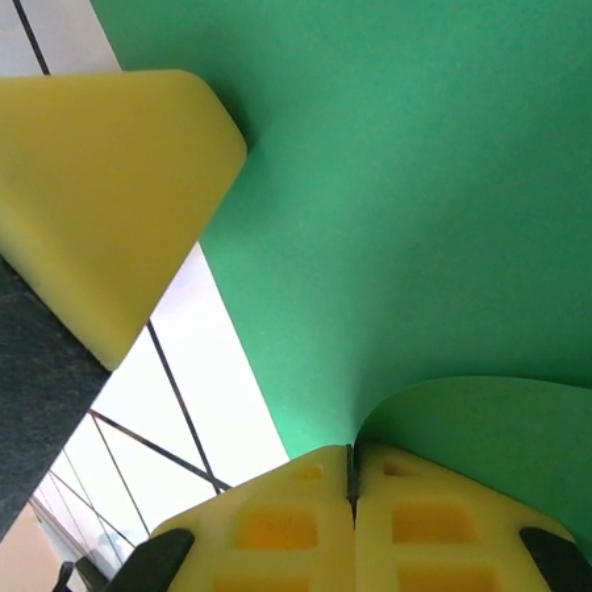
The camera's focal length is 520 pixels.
Query: The paper at (475, 158) right of the gripper? Answer yes or no.
Result: yes
Query: Please report the distance between the lens and the paper at (475, 158). Give it in mm. Roughly is fine.
Result: ~59 mm
Query: To aim at the paper at (475, 158), must I shift up or down in what my camera sees?
Result: up
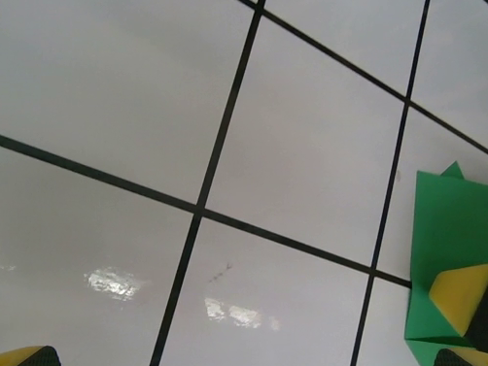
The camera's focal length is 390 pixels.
Query: The paper at (481, 228) right of the gripper? Answer yes or no.
Result: yes
Query: Please report the distance between the lens and the paper at (481, 228). Give it in mm. Roughly is fine.
Result: ~240 mm
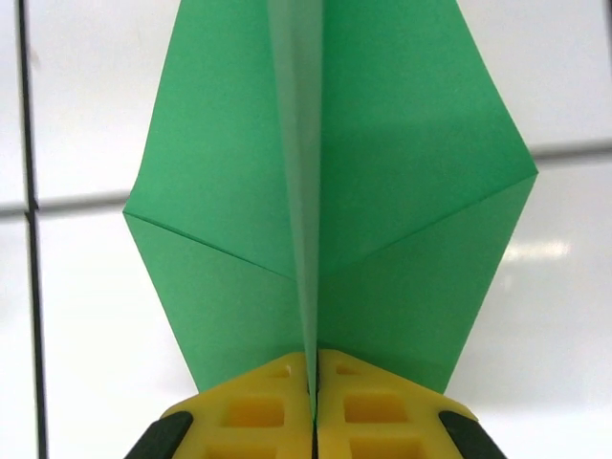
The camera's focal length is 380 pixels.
Query: The paper plane at (382, 191) right of the gripper? Answer yes or no.
Result: yes
Query: Please report the distance between the lens and the paper plane at (382, 191). Give it in mm. Roughly is fine.
Result: ~87 mm
